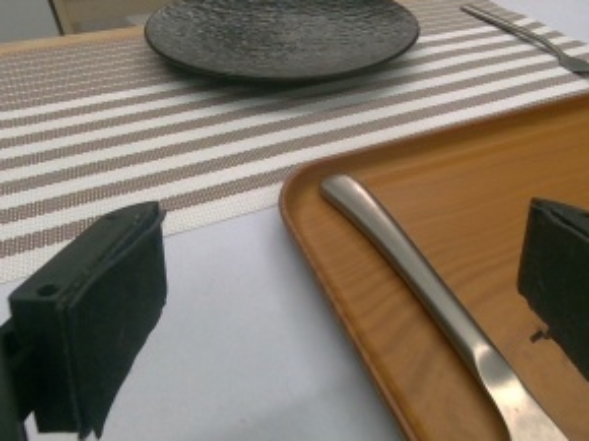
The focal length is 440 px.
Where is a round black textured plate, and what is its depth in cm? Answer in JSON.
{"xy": [277, 31], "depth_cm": 35.6}
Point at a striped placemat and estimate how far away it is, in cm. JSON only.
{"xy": [114, 131], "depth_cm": 25.7}
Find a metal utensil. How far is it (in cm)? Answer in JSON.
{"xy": [522, 415], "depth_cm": 12.7}
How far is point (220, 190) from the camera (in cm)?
21.6
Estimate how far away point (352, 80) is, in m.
0.309
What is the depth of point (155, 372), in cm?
14.4
